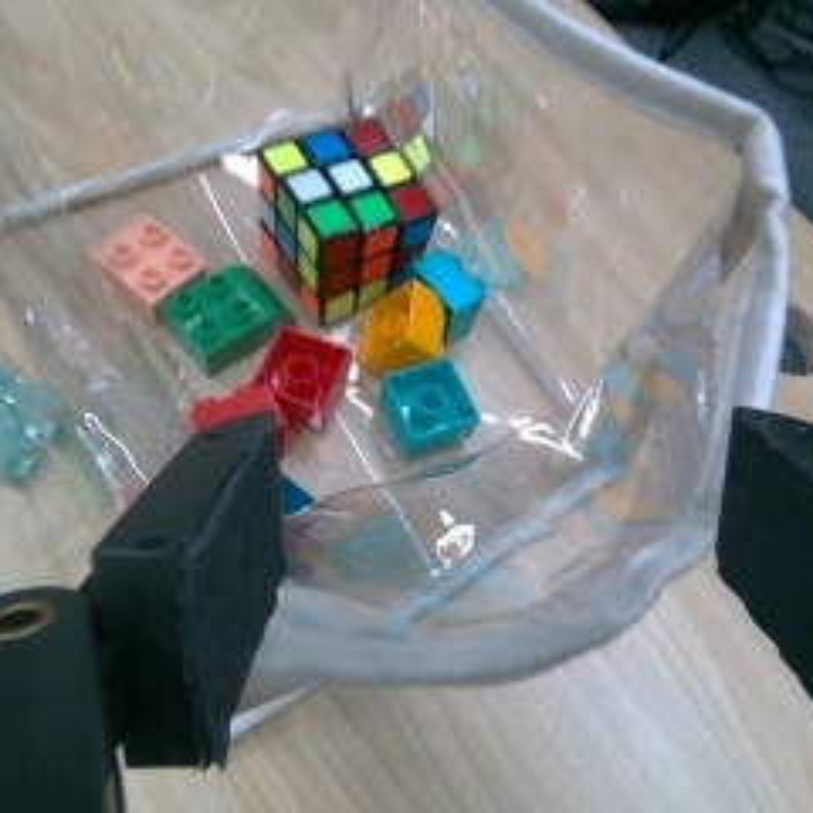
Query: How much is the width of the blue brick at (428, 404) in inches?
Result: Best guess: 1.4 in.
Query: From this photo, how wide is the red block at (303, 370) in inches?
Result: Approximately 1.3 in.
